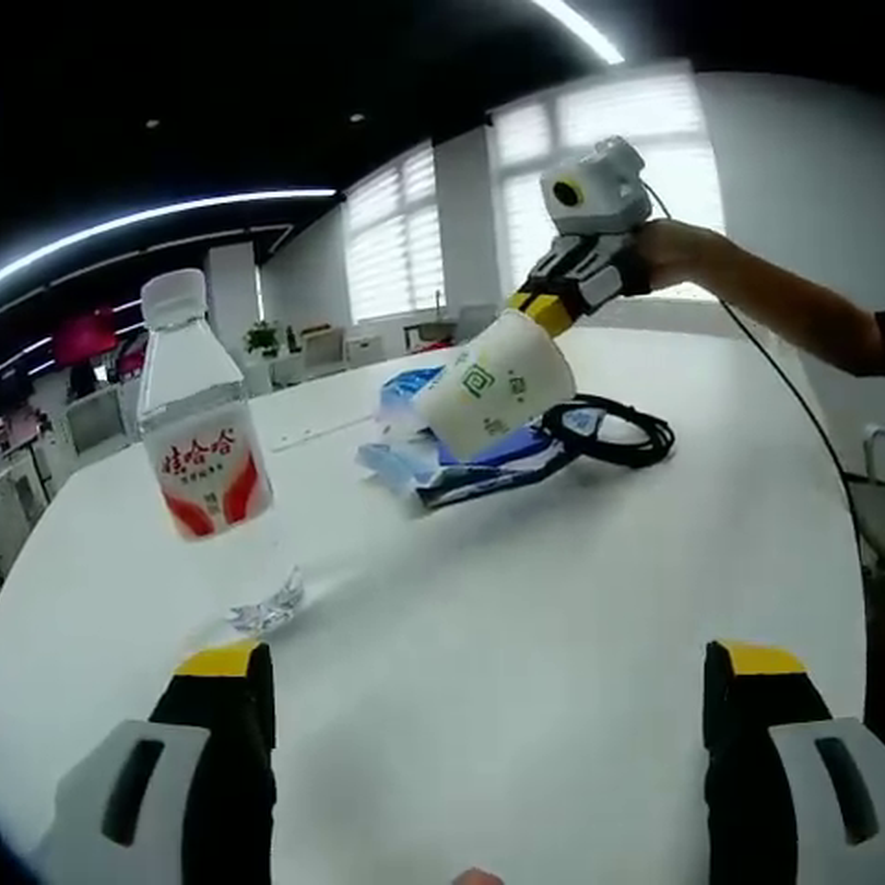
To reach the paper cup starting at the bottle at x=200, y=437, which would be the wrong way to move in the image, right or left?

Left.

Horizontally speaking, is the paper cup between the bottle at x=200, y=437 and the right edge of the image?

Yes.

